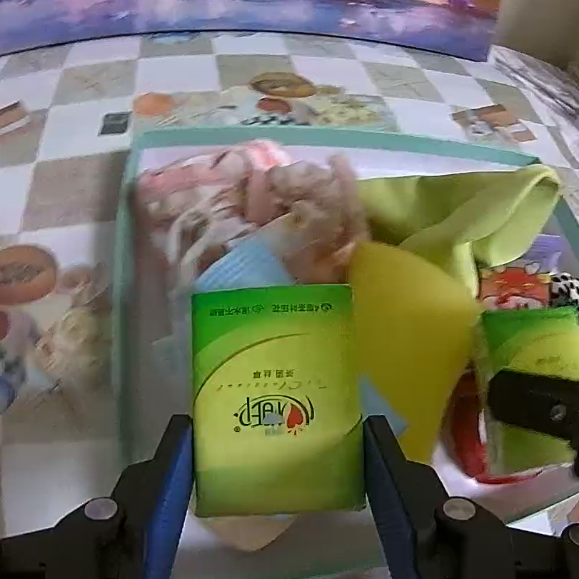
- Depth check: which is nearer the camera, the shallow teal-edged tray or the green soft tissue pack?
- the green soft tissue pack
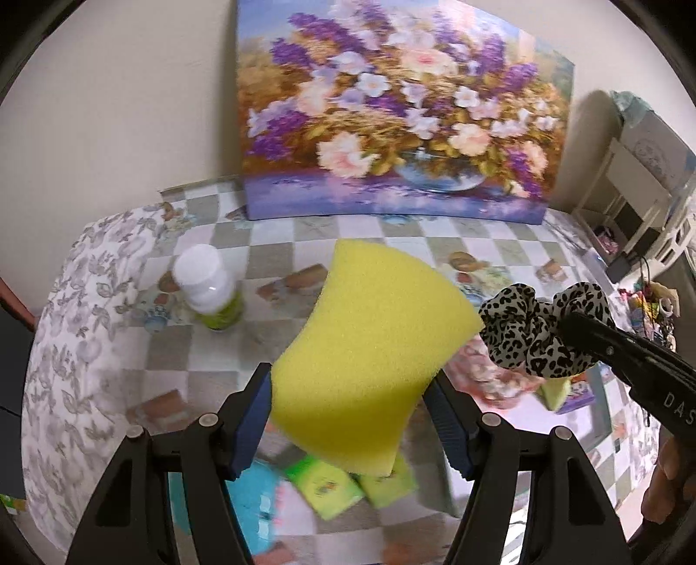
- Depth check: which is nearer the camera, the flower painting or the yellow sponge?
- the yellow sponge
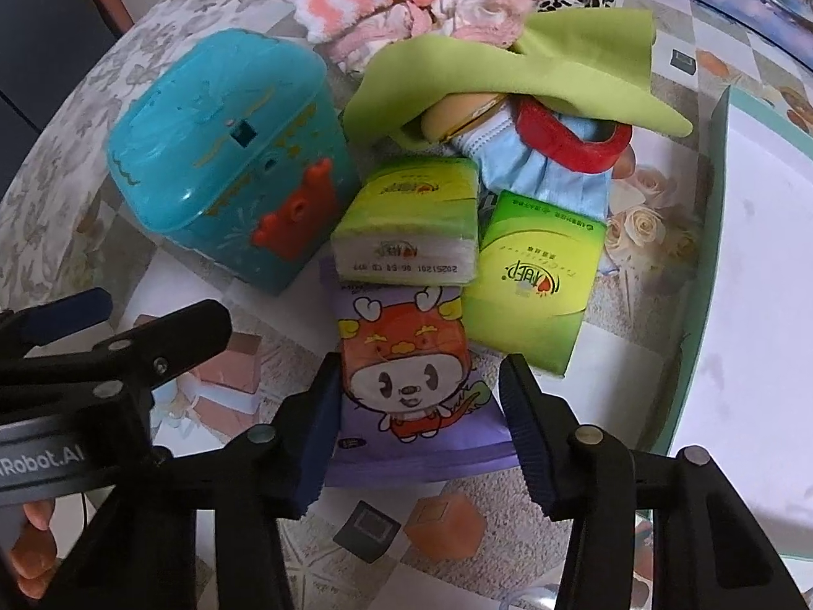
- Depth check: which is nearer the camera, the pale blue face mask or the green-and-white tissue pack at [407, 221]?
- the green-and-white tissue pack
